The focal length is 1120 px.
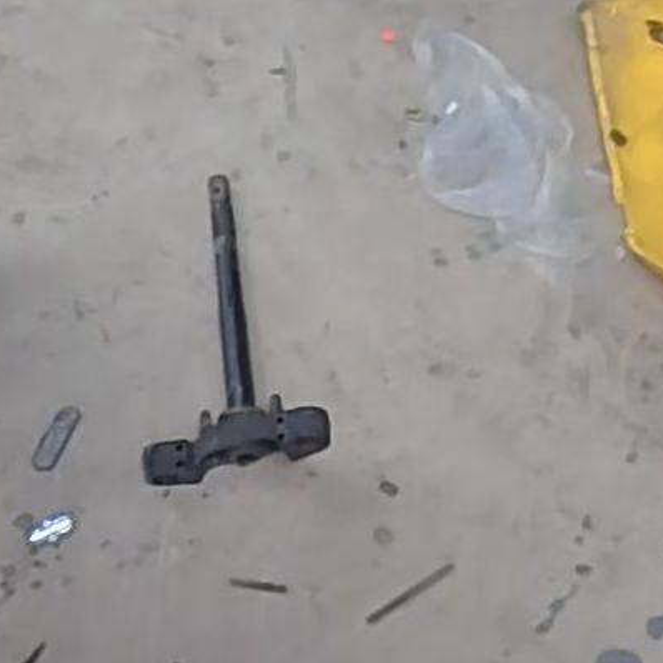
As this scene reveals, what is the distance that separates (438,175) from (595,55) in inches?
11.47

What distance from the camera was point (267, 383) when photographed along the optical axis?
108.3 cm

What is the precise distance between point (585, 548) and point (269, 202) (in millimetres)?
512

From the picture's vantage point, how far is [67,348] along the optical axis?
1132 millimetres

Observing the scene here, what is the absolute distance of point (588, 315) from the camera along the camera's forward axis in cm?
118.8

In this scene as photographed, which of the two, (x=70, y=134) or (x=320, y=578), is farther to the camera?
(x=70, y=134)

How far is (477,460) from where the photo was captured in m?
1.075

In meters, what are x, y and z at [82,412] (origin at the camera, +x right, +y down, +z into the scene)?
(-0.241, 0.078, 1.094)

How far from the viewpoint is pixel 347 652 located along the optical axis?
965 mm

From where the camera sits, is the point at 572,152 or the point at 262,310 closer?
the point at 262,310

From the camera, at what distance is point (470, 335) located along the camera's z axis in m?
1.168

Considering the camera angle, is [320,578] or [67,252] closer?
[320,578]

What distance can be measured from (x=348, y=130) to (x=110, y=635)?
2.151 ft

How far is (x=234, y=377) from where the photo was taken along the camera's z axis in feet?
3.588

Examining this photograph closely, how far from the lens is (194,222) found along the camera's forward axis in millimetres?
1225

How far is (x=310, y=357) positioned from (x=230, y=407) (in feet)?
0.375

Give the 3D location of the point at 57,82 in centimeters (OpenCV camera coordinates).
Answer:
(-33.0, -30.0, 135.2)

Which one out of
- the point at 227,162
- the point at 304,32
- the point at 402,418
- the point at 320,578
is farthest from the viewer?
the point at 304,32

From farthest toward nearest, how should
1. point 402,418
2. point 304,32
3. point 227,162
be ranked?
point 304,32 → point 227,162 → point 402,418

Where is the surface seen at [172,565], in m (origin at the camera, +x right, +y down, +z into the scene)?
(-0.141, 0.207, 1.001)

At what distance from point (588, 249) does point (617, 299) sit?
0.066 metres

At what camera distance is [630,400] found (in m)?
1.131

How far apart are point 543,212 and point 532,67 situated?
24.6 centimetres
